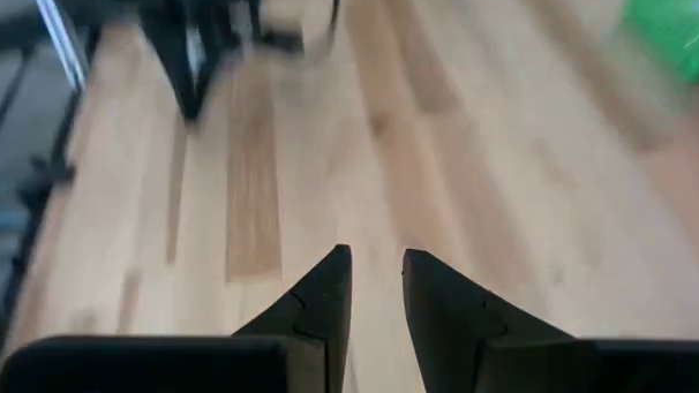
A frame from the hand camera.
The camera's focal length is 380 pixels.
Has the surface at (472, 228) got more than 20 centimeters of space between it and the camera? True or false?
True.
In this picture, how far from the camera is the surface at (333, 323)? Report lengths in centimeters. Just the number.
6.6
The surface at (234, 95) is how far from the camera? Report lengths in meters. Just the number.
0.390
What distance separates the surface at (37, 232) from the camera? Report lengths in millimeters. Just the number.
346
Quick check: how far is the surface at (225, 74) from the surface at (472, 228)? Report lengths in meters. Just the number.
0.308
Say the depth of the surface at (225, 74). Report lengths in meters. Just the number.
0.410
